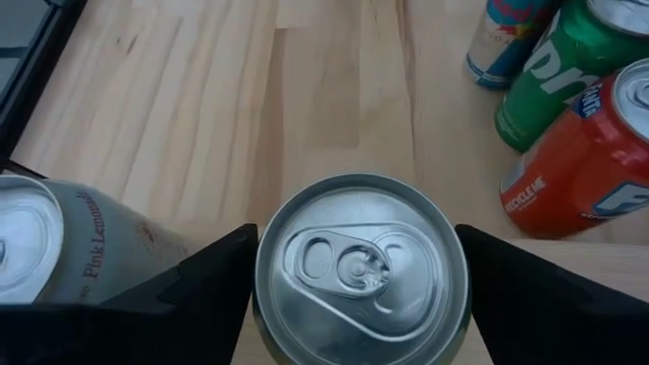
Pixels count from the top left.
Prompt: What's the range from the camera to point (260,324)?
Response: About 8.3 centimeters.

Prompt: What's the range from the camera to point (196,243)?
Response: About 22.0 centimeters.

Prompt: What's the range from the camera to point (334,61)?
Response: About 32.9 centimeters.

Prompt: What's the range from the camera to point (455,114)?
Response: About 29.2 centimeters.

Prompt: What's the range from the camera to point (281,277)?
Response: About 8.7 centimeters.

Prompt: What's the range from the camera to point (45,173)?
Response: About 30.7 centimeters.

